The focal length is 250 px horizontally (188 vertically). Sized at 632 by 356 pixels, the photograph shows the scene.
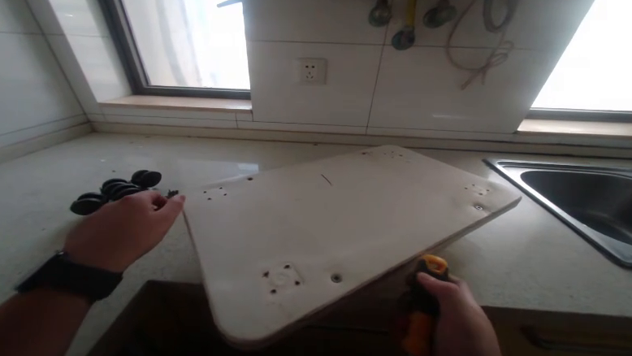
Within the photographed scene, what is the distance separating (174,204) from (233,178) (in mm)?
127

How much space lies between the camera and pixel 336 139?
0.794m

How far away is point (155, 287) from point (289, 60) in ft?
2.252

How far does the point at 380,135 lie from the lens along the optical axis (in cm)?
80.0

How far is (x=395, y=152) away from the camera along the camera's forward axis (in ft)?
1.839

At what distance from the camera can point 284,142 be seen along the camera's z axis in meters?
0.810

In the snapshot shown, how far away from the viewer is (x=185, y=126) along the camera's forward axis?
817mm

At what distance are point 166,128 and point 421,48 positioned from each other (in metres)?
0.836

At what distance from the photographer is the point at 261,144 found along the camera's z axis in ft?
2.689

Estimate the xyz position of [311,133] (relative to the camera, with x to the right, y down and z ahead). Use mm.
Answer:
(-16, -193, 794)

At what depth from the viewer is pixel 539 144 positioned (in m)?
0.832

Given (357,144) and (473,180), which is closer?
(473,180)

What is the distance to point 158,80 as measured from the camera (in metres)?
0.947

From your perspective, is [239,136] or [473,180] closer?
[473,180]

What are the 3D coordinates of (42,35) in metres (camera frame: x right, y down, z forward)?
(-0.737, -0.509, 0.608)

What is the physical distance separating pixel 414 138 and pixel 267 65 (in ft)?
1.777

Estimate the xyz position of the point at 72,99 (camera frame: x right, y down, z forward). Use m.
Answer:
(-0.773, -0.329, 0.754)

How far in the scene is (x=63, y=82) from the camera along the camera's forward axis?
28.00 inches

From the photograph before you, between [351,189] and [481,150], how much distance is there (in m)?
0.672

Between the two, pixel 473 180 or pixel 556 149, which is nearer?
pixel 473 180

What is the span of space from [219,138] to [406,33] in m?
0.665
